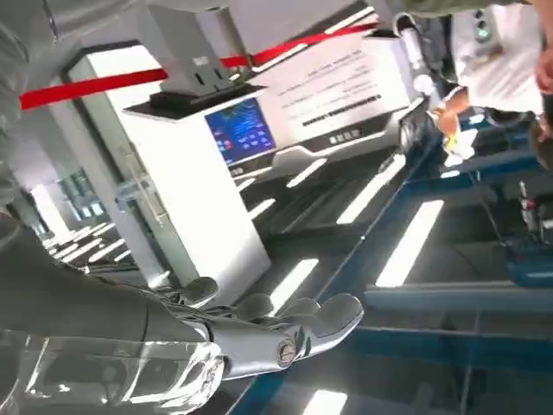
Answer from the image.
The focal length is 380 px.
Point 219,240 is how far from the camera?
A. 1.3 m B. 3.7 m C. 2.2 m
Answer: B
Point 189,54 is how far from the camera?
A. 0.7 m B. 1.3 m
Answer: B
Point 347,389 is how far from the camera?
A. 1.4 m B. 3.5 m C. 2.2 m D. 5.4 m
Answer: C
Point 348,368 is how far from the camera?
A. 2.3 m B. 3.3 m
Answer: A
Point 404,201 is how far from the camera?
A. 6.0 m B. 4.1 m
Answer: B
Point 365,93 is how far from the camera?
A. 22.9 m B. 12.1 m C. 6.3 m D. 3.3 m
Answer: C
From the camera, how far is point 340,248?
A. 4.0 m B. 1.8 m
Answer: A
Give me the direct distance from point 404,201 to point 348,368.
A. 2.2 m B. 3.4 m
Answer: A
